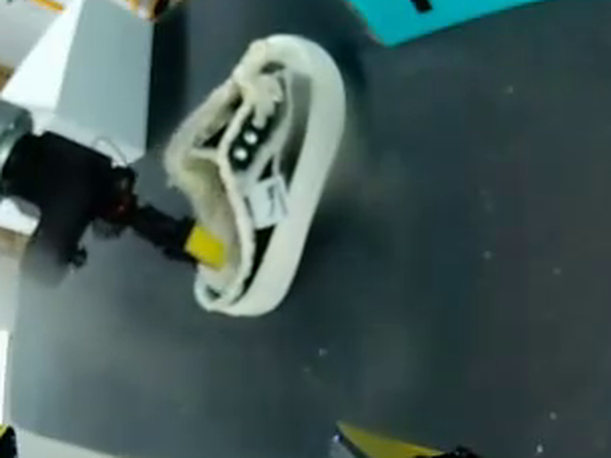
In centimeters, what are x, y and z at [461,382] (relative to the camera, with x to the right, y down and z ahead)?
(10.8, 9.4, 25.5)

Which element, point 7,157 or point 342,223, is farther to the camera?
point 342,223

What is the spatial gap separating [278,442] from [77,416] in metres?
0.325

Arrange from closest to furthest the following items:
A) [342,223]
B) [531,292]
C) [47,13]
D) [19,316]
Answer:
1. [531,292]
2. [342,223]
3. [19,316]
4. [47,13]

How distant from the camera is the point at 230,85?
1.147ft

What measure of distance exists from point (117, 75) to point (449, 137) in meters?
0.457

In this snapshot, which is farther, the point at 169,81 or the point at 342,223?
the point at 169,81

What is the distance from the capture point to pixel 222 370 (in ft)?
1.185

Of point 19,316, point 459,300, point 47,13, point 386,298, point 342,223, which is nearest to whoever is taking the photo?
point 459,300

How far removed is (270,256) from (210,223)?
61mm

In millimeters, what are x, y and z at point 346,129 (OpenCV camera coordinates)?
(39, -86, 367)

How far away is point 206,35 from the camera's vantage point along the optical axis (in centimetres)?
54.1

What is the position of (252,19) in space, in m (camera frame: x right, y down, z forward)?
(-0.050, -0.266, 0.493)

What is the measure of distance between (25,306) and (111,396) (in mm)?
355

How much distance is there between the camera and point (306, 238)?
0.357 metres

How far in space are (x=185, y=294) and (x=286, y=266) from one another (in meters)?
0.140

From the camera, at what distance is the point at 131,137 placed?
52.5 centimetres

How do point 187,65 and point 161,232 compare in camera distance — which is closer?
point 161,232

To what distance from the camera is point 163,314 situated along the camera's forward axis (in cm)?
42.6

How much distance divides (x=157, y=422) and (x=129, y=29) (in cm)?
58.4

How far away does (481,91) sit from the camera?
0.306m

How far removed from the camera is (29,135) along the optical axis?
276mm

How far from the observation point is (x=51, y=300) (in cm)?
58.6
